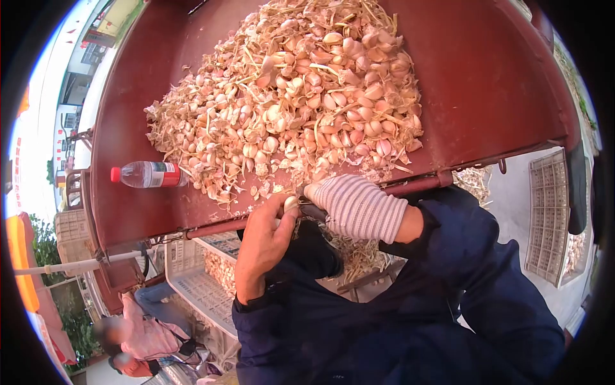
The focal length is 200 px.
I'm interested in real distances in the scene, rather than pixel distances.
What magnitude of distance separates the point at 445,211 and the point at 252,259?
0.252 metres

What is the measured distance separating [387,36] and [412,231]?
292 millimetres

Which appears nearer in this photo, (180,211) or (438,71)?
(438,71)

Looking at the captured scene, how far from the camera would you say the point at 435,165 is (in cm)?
26.8

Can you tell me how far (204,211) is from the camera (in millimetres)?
447

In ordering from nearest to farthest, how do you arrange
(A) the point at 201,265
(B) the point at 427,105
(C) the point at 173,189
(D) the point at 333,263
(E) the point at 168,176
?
(B) the point at 427,105
(E) the point at 168,176
(C) the point at 173,189
(D) the point at 333,263
(A) the point at 201,265

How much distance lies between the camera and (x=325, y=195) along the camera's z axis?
23.2cm

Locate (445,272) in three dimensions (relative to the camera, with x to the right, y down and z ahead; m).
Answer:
(0.183, 0.096, 0.200)

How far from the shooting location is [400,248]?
248 millimetres

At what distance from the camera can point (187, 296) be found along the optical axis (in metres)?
0.735

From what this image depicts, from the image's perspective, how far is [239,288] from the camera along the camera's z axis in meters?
0.237

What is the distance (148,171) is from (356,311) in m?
0.557

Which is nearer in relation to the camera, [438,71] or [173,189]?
[438,71]

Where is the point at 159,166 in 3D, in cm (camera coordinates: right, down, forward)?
(-34.9, -8.0, 36.7)

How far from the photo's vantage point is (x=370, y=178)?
0.311m

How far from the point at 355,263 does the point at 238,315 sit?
58.0cm

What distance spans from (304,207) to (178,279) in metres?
0.942

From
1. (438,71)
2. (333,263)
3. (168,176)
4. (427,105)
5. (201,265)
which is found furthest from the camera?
(201,265)

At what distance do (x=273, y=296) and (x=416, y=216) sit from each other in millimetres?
227

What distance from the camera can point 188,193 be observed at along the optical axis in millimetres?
469

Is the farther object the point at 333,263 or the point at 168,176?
the point at 333,263

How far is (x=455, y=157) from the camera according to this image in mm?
206

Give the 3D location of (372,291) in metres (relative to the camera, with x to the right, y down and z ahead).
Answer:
(0.263, 0.363, 0.696)
